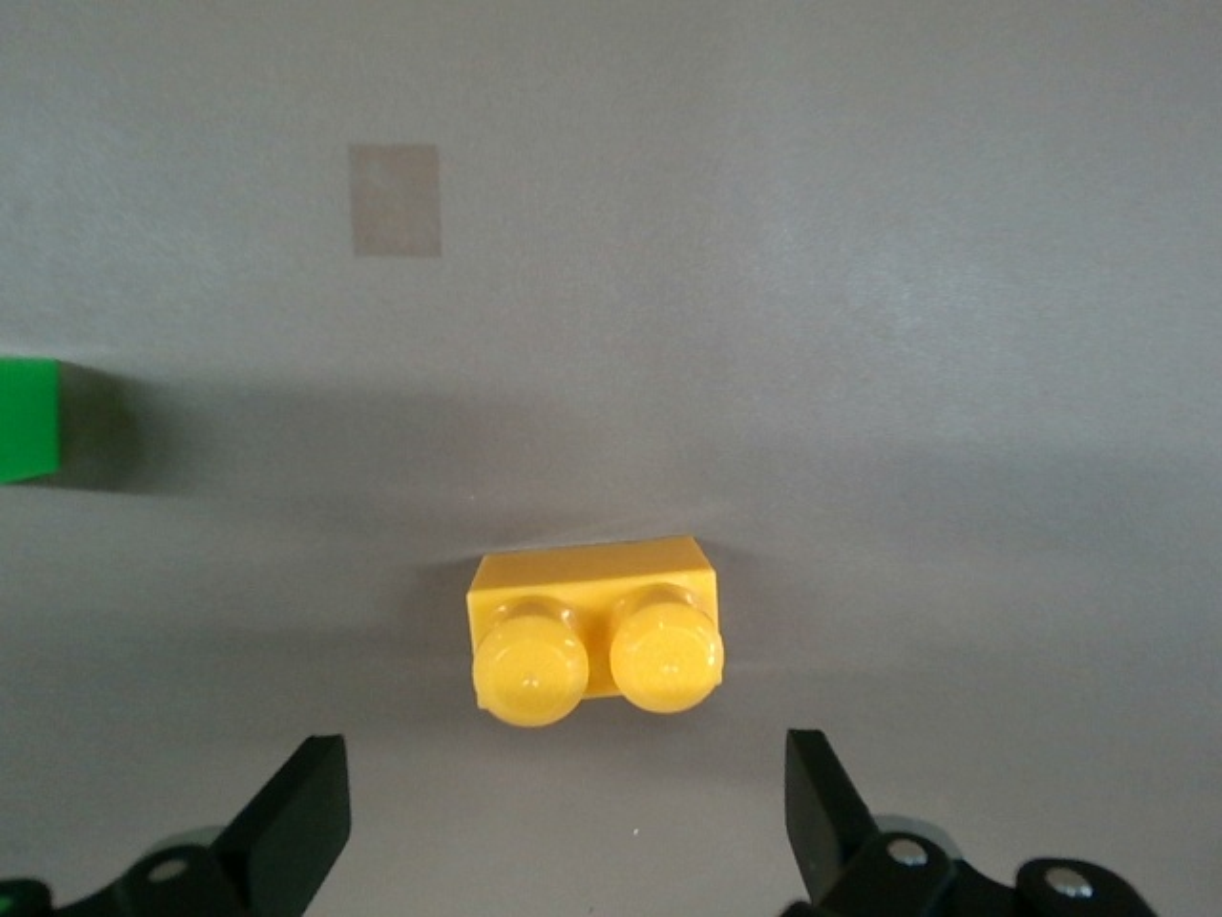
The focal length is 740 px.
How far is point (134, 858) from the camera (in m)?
0.22
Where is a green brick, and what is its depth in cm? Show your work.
Position in the image: (27, 415)
Opposite edges: (30, 360), (30, 480)
Size in the image = 480 − 360 = 120 px
Physical size ≈ 3.1 cm
Distance = focal length × physical size / size in the image = 740 × 3.1 / 120 = 19.1 cm
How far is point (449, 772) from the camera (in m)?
0.22
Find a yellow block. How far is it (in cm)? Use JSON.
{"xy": [598, 644], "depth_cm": 18.2}
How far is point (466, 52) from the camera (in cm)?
19.6
